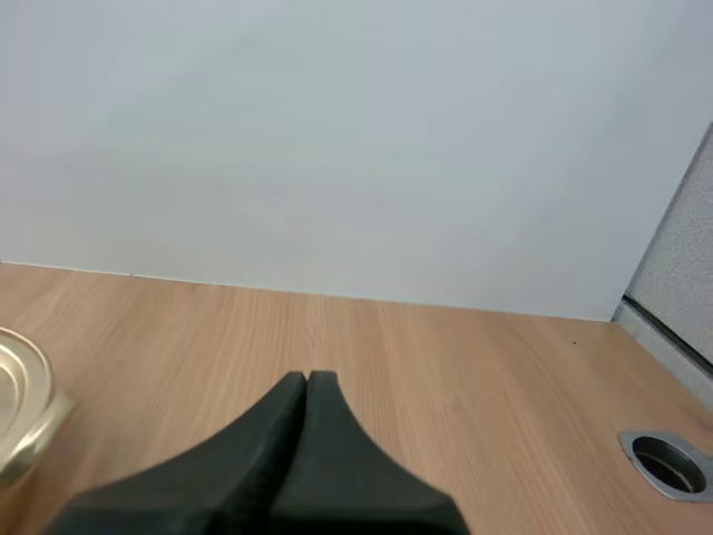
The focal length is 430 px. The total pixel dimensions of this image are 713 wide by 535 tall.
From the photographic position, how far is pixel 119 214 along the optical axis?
1.491ft

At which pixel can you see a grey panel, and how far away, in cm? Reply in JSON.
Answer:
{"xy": [674, 280], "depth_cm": 49.9}

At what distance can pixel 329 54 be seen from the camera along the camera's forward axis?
39.6 centimetres

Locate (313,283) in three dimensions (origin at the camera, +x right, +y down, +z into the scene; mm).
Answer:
(-54, 14, 512)

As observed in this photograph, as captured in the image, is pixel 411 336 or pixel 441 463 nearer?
pixel 441 463

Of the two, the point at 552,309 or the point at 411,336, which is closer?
the point at 411,336

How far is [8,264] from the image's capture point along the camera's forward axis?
0.471m

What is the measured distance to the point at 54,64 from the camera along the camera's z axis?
382 millimetres

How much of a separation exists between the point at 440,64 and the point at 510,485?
1.215 feet

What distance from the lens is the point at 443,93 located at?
42.1 centimetres

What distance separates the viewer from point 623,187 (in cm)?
48.7

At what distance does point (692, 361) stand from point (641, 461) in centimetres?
17.6

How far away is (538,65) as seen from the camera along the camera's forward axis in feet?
1.365

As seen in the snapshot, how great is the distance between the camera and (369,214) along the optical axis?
1.557ft

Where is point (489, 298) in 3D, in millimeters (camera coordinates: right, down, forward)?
(163, 33, 540)

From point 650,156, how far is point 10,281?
70.0cm

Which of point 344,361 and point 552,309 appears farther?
point 552,309

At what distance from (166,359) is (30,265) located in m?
0.231
